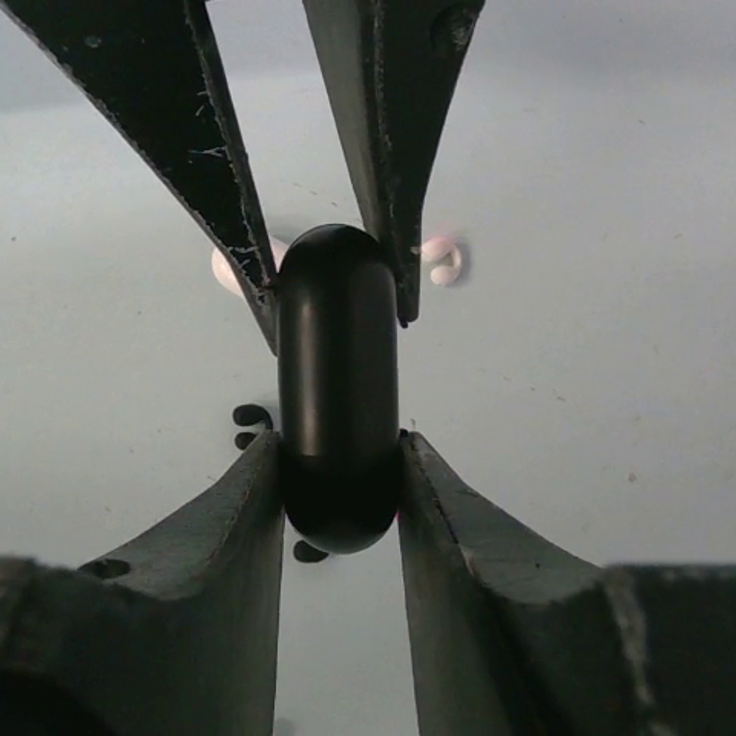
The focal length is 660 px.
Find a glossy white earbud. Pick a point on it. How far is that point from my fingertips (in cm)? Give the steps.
Where the fingertips would meet: pixel (342, 446), depth ≈ 14.9 cm
Glossy white earbud: pixel (440, 249), depth ≈ 38.8 cm
Ahead = object depth - fingertip depth = 38.8 - 14.9 = 23.9 cm
Right of the fingertips ≈ 5.7 cm
Down from the fingertips ≈ -8.9 cm
Distance = √(ahead² + right² + down²) = √(23.9² + 5.7² + (-8.9)²) = 26.1 cm
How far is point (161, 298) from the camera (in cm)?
40.2
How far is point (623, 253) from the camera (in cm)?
38.6
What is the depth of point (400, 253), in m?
0.137
